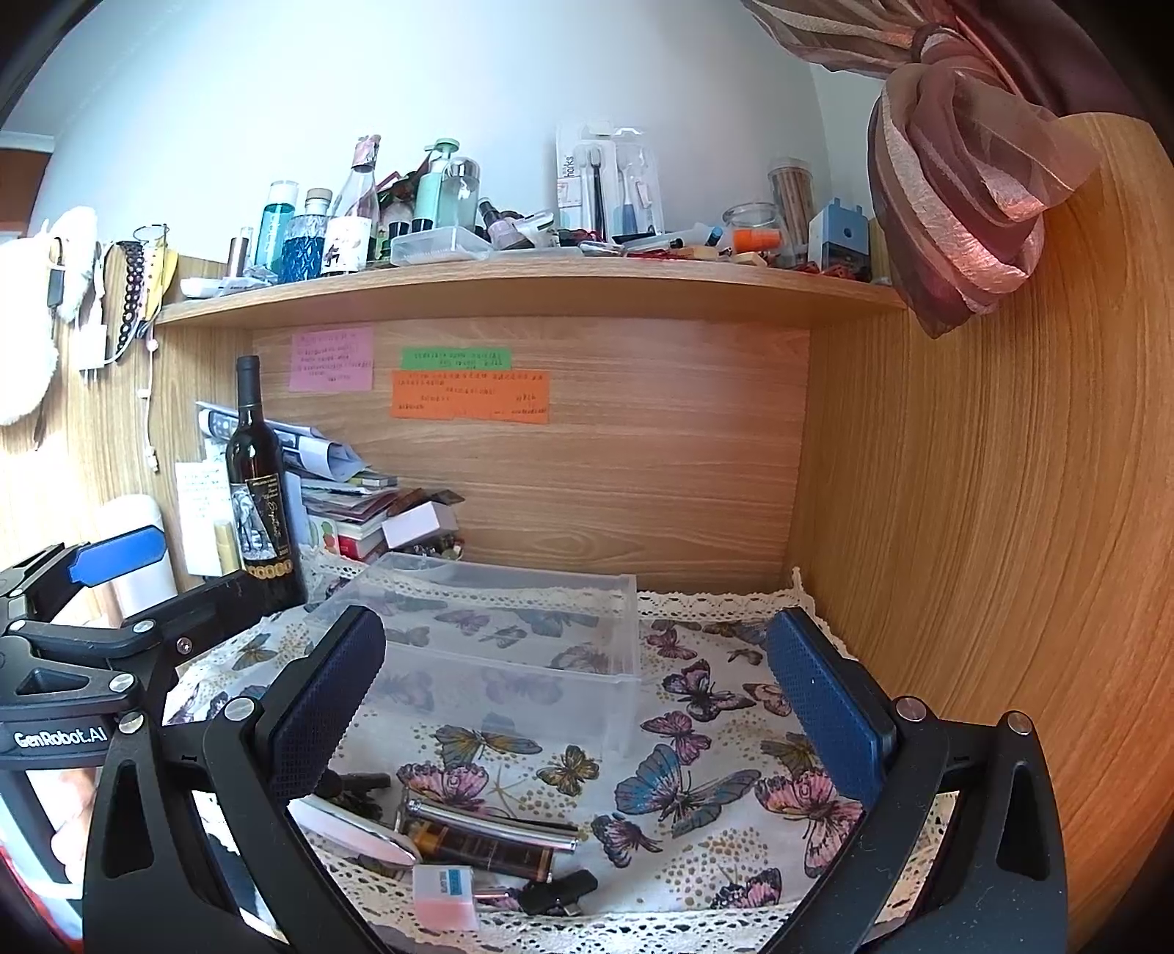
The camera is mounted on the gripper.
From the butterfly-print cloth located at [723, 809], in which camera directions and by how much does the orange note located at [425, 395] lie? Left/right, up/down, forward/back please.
left by 276 millimeters, up by 306 millimeters, forward by 332 millimeters
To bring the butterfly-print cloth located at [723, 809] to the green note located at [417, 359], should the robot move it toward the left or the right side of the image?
left
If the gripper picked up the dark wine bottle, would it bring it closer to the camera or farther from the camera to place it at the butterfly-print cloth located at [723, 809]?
closer
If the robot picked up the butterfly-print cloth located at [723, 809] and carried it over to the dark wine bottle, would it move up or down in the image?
up
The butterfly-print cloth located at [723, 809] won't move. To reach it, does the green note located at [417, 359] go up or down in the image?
down
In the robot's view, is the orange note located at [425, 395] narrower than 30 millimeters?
no
